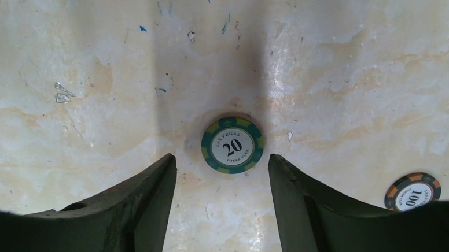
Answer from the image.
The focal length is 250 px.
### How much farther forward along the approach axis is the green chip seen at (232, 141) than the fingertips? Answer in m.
0.014 m

